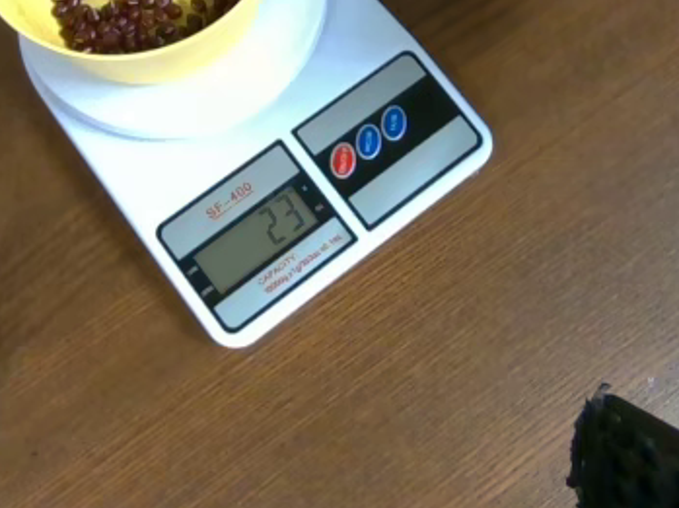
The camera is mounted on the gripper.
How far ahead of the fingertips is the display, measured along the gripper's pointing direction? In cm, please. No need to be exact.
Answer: 17 cm
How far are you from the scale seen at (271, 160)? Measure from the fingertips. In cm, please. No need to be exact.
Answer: 19 cm
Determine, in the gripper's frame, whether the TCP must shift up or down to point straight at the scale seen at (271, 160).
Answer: down
